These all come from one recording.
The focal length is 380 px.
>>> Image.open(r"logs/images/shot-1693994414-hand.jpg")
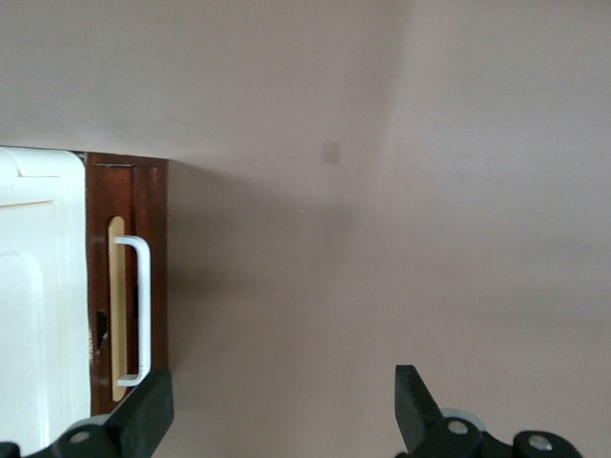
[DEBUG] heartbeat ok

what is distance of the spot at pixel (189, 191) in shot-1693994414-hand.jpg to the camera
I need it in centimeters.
54.8
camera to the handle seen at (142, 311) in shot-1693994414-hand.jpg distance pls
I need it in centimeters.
41.1
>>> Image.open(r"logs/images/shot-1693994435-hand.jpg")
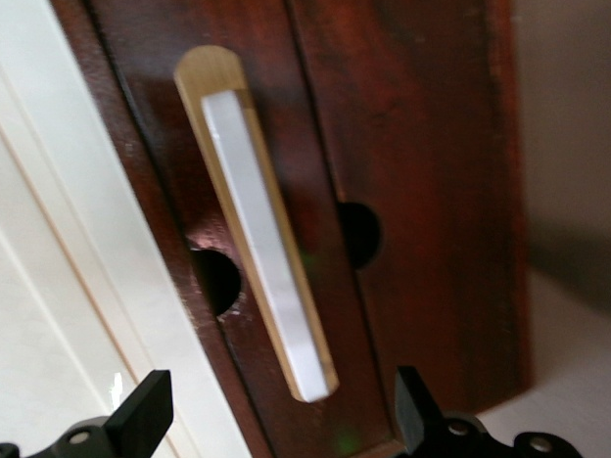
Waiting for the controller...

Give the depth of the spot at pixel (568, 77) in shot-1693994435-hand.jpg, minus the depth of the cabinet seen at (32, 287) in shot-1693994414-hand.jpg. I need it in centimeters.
-10.8
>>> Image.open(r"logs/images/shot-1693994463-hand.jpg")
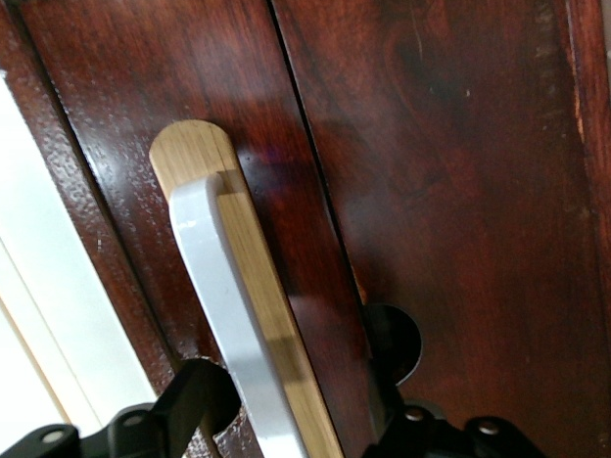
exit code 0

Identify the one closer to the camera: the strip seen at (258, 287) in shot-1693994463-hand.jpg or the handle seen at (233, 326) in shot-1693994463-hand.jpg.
handle
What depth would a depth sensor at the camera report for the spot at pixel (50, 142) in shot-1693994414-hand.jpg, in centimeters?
53.6
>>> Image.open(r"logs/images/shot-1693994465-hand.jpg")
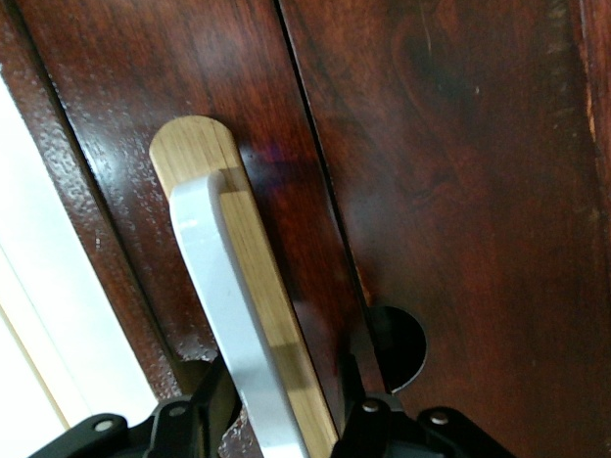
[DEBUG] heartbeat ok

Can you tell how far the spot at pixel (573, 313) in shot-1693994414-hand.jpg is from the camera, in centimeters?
58.4
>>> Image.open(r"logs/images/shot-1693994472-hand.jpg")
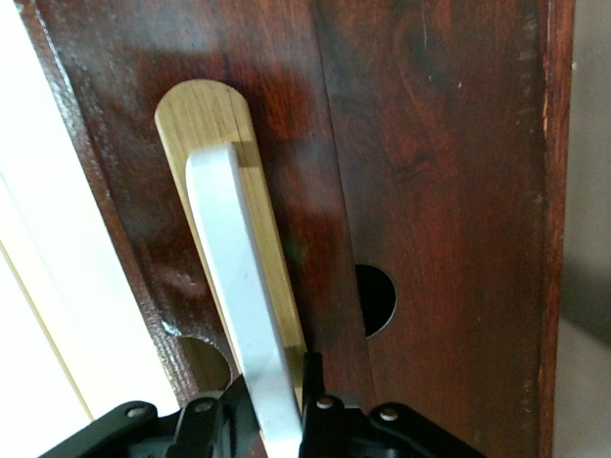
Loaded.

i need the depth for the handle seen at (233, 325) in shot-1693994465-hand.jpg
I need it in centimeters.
11.8
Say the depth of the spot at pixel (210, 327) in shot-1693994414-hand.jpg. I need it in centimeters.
58.5
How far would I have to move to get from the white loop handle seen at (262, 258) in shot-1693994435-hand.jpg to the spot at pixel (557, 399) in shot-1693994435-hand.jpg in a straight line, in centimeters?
23.8
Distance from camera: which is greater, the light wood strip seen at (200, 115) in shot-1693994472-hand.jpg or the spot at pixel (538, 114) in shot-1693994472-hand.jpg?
spot at pixel (538, 114) in shot-1693994472-hand.jpg
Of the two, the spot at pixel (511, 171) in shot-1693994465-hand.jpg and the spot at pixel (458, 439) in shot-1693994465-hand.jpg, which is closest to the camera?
spot at pixel (458, 439) in shot-1693994465-hand.jpg
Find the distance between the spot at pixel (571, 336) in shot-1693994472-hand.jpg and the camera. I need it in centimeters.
20.1
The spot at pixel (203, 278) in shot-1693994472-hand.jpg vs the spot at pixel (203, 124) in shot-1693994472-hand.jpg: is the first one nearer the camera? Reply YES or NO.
NO
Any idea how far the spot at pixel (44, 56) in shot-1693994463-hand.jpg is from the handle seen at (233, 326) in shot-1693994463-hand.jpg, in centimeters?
11.3
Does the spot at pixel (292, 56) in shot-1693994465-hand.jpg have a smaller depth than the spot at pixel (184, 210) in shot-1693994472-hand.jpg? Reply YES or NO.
YES
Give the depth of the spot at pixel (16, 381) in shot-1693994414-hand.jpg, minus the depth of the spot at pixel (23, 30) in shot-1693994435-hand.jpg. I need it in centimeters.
11.5
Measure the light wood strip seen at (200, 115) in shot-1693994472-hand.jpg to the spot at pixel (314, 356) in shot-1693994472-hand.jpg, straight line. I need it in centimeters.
10.1
